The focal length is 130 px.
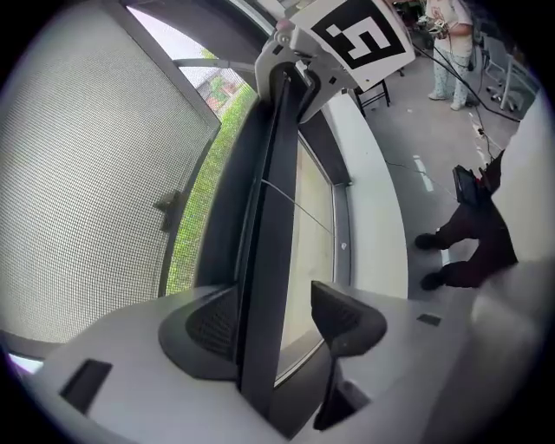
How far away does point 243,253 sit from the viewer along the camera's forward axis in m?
0.100

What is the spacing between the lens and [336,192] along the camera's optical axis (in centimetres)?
77.7

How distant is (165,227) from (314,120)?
2.034 feet

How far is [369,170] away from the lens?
718 mm

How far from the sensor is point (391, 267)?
49.9cm

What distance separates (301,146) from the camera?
1.873ft

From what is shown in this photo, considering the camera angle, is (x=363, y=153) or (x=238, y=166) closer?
(x=238, y=166)

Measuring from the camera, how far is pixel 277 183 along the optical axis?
0.152 meters

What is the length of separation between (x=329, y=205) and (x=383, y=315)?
2.636 feet

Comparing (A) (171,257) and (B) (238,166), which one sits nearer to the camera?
(B) (238,166)

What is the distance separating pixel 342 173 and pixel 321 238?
401mm

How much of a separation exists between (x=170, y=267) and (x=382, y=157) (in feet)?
3.972

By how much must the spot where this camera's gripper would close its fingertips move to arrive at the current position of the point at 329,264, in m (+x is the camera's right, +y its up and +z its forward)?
(0.296, -0.194, 0.585)

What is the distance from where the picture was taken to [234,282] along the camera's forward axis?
0.094 meters

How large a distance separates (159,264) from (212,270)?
325 mm

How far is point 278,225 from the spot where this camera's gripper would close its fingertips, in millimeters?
52

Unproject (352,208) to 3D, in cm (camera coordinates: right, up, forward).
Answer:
(46.5, 7.4, 72.3)

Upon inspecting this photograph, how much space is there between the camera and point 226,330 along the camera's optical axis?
0.205ft

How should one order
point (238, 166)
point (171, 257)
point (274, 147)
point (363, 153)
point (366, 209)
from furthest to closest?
point (363, 153)
point (366, 209)
point (171, 257)
point (274, 147)
point (238, 166)

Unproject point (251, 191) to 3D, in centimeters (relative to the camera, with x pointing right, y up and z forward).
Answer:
(-2.1, 2.7, 11.6)

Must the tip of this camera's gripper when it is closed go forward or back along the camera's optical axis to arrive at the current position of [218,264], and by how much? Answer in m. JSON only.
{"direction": "back", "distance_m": 0.022}

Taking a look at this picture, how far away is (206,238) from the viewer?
0.281 ft

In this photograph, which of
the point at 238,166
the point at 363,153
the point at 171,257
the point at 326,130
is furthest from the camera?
the point at 363,153

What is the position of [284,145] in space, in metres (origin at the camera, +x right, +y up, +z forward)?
(0.010, 0.092, 0.146)

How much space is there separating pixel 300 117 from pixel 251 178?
147mm

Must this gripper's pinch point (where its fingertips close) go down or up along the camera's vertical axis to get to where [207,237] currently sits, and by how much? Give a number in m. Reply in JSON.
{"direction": "up", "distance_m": 0.042}

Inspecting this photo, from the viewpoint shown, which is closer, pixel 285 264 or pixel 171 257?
pixel 285 264
